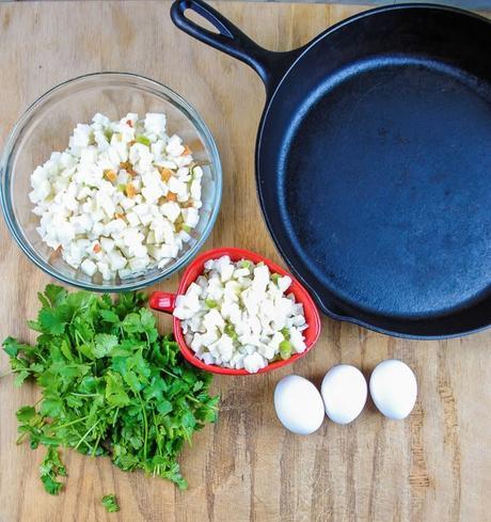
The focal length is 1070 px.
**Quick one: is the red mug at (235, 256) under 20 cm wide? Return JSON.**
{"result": true}

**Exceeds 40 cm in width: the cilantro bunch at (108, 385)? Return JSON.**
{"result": false}

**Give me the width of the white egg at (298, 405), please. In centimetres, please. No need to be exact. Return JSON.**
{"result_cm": 4}

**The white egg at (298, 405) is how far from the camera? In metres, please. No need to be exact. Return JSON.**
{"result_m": 0.98}

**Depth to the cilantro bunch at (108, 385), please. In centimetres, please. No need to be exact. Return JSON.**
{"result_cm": 93}

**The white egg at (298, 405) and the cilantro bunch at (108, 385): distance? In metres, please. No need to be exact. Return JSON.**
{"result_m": 0.17}

